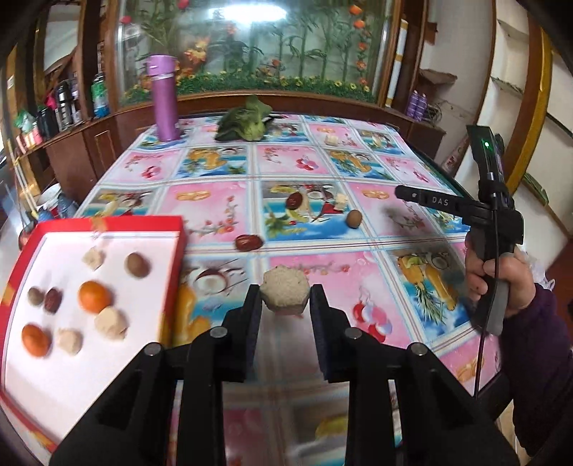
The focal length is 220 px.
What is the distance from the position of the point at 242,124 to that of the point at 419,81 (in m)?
1.61

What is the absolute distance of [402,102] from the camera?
4.189 ft

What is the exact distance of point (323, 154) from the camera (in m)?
0.44

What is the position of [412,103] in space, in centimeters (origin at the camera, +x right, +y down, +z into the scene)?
(92.3, -95.5, 117.6)

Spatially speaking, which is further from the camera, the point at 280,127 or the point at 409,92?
the point at 409,92

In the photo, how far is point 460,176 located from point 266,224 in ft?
4.85

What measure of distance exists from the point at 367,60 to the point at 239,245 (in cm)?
162.4

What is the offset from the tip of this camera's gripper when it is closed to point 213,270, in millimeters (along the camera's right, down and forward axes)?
(-71, 0, 84)

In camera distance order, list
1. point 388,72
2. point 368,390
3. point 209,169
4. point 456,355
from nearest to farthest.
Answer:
1. point 368,390
2. point 456,355
3. point 209,169
4. point 388,72

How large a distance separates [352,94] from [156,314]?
1.59 metres

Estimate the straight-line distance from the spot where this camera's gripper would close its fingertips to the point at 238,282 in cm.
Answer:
8.9

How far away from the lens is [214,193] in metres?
0.31

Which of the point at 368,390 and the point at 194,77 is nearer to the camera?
the point at 368,390

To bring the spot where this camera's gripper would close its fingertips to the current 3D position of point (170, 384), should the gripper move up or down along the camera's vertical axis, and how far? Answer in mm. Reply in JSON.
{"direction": "down", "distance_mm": 20}

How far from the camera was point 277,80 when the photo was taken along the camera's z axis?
1.11 metres

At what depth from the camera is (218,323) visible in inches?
6.84

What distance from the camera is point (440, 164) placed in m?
1.26

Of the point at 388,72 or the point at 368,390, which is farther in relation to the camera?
the point at 388,72

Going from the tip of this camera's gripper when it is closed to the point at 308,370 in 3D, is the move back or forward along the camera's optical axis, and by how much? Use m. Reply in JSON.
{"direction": "forward", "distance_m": 0.020}

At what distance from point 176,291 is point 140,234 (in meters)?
0.09

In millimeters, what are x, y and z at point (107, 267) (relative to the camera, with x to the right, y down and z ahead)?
(-193, 34, 182)

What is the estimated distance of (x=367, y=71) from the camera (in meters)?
1.14

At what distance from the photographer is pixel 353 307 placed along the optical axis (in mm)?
197

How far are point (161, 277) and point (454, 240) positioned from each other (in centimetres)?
42.1

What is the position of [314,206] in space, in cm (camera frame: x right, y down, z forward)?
(4.3, -4.2, 30.6)

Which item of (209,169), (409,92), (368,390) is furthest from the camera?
(409,92)

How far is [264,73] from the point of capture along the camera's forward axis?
107.9 cm
